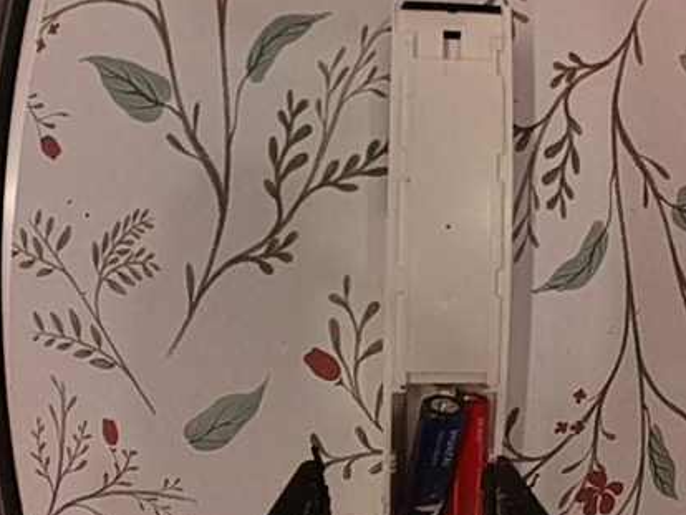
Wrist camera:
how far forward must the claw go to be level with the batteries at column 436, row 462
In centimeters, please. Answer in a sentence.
Depth-wise, along the approach, the batteries at column 436, row 462 lies in front of the fingers by 1.9 centimeters.
